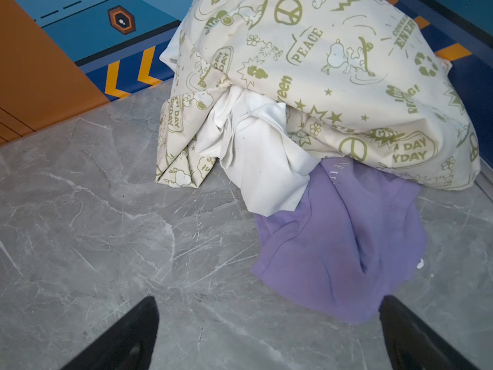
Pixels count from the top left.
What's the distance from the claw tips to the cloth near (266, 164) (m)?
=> The fingertips are 0.150m from the cloth near (266, 164).
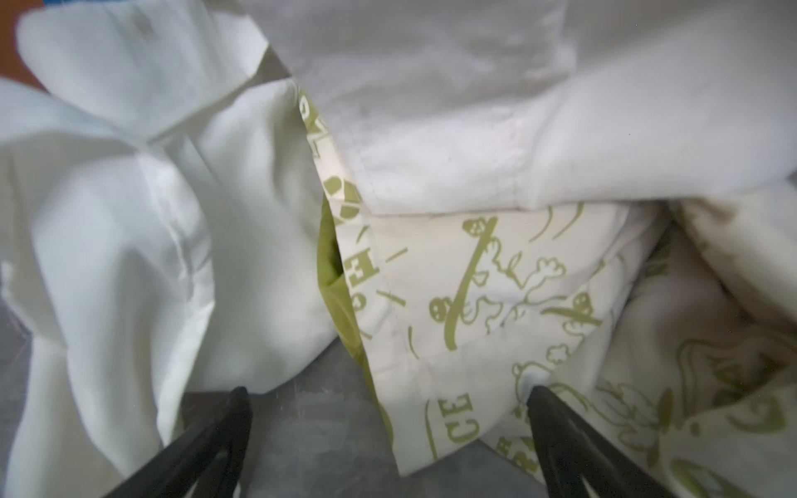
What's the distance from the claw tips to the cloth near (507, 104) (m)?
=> The fingertips are 0.092m from the cloth near (507, 104).
